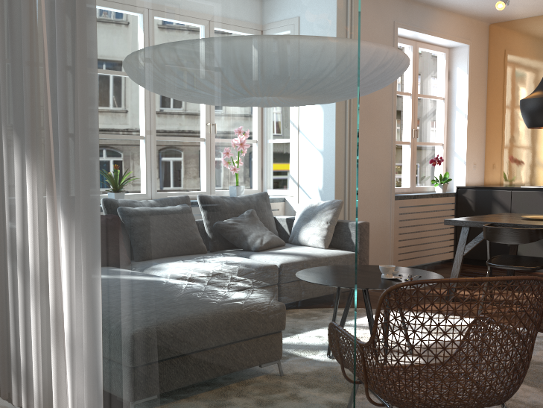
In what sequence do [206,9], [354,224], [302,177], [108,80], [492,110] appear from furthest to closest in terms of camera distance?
[492,110] → [108,80] → [206,9] → [302,177] → [354,224]

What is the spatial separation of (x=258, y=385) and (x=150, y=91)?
3.41 feet

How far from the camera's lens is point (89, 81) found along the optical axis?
233 centimetres

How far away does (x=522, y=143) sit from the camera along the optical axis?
783 cm

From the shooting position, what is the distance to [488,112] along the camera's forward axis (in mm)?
8102

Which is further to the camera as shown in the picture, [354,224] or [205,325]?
[205,325]

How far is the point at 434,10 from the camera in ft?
23.6

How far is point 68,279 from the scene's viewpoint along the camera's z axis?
247 centimetres

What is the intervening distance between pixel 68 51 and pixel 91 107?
26 cm

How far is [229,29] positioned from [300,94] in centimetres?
35

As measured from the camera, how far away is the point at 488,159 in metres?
8.12

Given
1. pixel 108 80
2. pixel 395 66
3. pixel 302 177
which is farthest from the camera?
pixel 395 66

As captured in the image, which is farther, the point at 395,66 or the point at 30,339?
the point at 395,66

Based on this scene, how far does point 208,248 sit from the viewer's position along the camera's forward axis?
2064 millimetres

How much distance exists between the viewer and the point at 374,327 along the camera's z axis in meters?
2.39

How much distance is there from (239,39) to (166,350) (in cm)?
107

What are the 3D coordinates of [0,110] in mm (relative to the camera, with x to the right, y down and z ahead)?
(-414, -142, 991)

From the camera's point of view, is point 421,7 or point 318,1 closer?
point 318,1

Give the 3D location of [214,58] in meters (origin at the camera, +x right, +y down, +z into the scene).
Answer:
(-0.17, -0.44, 2.01)

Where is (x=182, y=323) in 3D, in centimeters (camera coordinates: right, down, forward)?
(-30, 40, 217)

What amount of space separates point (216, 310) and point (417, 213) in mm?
5371

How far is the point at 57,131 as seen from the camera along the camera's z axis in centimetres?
251

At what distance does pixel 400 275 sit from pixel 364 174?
2.67 metres
